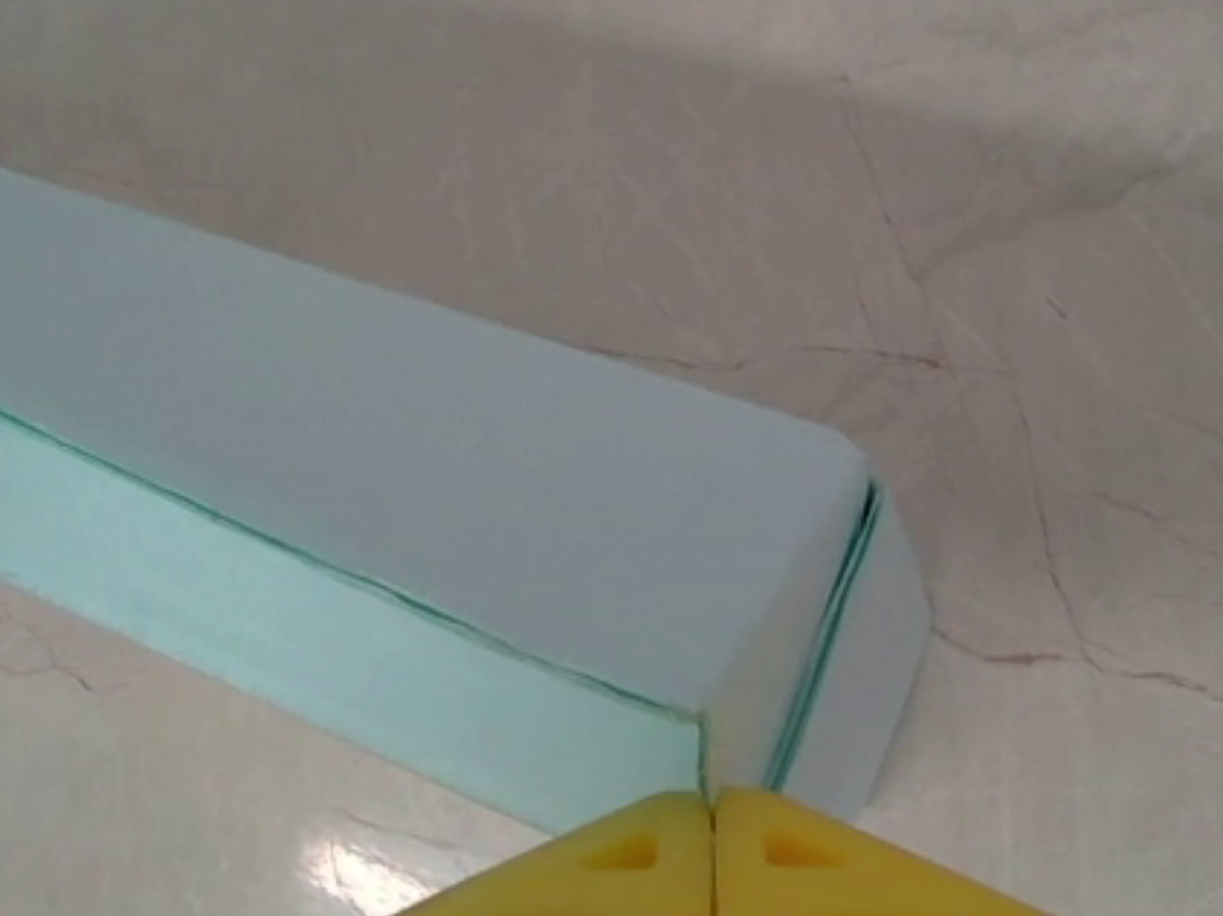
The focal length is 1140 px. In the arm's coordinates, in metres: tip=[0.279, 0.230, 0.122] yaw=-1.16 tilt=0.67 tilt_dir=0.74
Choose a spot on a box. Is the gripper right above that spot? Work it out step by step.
Box: at (554, 575)
Where the gripper would land: (870, 731)
Error right in the picture ≈ -0.014 m
Error up in the picture ≈ 0.023 m
Picture right, in the arm's axes = (cos(yaw), sin(yaw)) = (cos(-1.16), sin(-1.16)) = (0.399, -0.917)
Picture up, in the arm's axes = (-sin(yaw), cos(yaw)) = (0.917, 0.399)
Move = error right * picture right + error up * picture up = -0.014 * (0.399, -0.917) + 0.023 * (0.917, 0.399) = (0.016, 0.022) m
Target = tip + move = (0.279, 0.230) + (0.016, 0.022) = (0.295, 0.252) m
Length of the move = sqrt(0.016^2 + 0.022^2) = 0.027 m
Lined up (within 0.02 m)? 0.027 >= 0.02, so no
